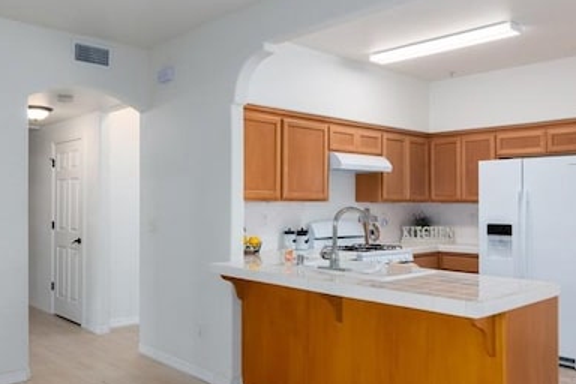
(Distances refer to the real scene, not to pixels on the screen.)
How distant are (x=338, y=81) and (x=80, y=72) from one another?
2.31 metres

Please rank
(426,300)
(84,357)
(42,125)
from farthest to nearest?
(42,125) → (84,357) → (426,300)

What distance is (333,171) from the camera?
18.1 ft

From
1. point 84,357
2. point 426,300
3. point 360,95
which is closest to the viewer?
point 426,300

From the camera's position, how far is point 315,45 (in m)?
4.84

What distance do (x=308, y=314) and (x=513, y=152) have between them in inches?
128

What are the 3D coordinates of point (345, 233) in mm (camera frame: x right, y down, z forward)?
(573, 418, 5550)

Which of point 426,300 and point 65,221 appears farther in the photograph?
point 65,221

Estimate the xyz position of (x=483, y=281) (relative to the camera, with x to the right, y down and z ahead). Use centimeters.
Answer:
(106, 49, 304)

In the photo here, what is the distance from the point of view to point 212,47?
4098mm

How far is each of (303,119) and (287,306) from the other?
188 centimetres

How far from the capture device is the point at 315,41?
4.70m

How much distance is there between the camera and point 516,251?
4.91 meters

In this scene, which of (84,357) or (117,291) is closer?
(84,357)

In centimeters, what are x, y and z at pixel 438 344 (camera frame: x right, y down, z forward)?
(74, 76, 275)

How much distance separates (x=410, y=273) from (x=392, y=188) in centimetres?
258

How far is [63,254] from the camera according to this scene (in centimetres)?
613

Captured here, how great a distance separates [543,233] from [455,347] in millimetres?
2554

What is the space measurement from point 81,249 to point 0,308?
6.37 ft

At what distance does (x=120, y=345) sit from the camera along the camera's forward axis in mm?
5021

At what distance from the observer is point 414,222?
6510 mm

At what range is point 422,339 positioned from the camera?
111 inches

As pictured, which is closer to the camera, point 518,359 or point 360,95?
point 518,359
